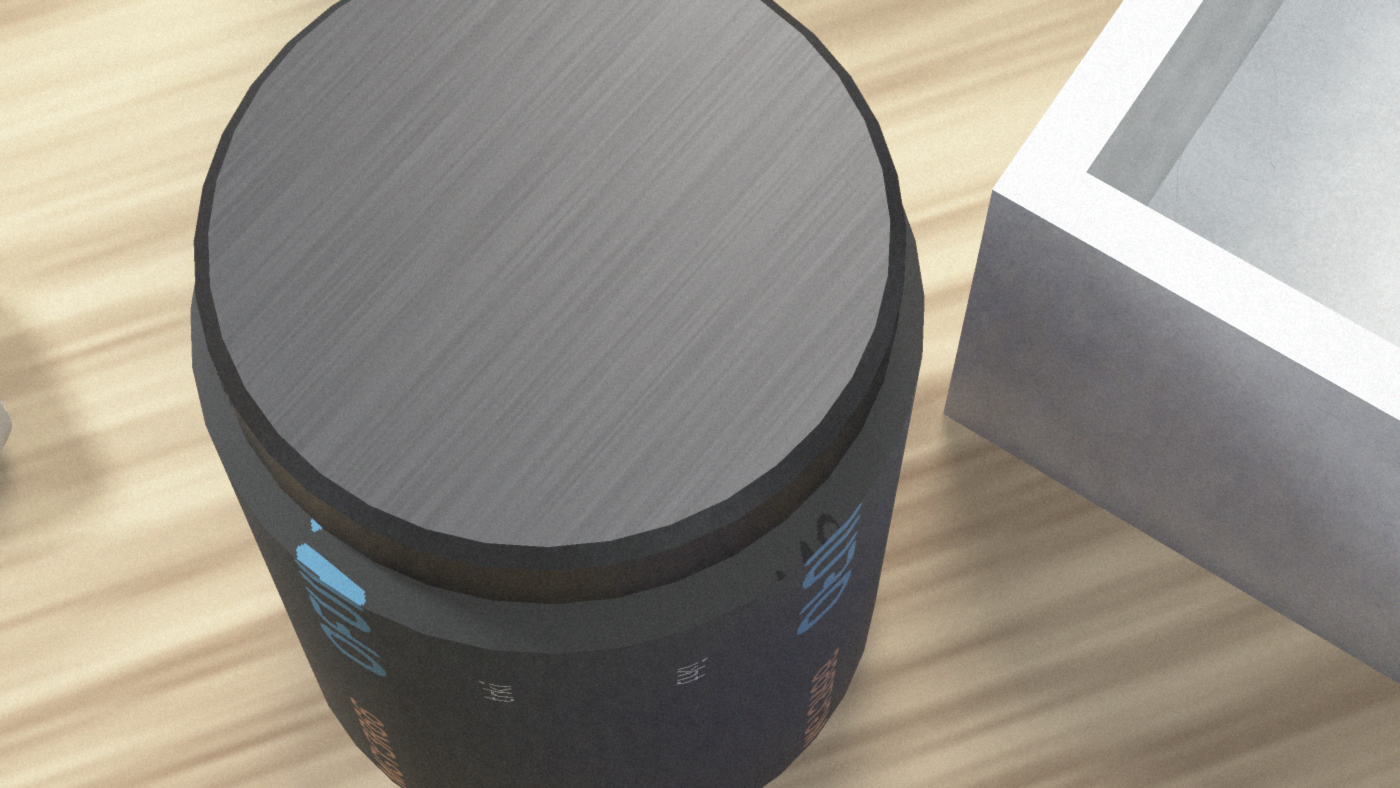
The camera's distance to the surface at (x=286, y=52) comes out to 30.8 centimetres.
Comparing how far the surface at (x=181, y=269) and the jar at (x=563, y=380) are from the camera, the nearer is the jar at (x=563, y=380).
From the look of it, the surface at (x=1357, y=597) is 38.1 centimetres from the camera.
From where the picture was taken, the surface at (x=255, y=360) is about 29.1 centimetres away.
Measured from the camera, the surface at (x=526, y=364) is 29.1 centimetres away.
